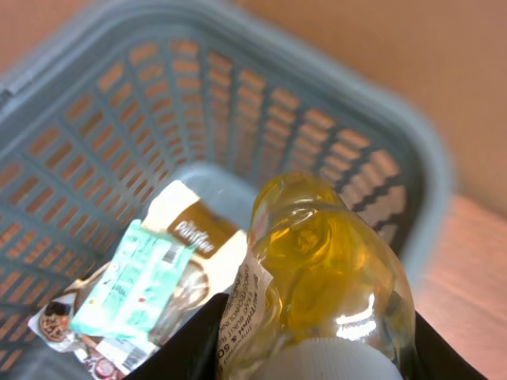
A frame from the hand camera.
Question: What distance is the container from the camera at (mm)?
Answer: It's 347 millimetres away.

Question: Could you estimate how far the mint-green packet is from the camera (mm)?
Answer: 351 millimetres from the camera.

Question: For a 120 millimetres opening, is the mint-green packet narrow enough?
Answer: Yes

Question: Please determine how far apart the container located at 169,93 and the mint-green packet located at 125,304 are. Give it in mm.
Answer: They're about 221 millimetres apart.

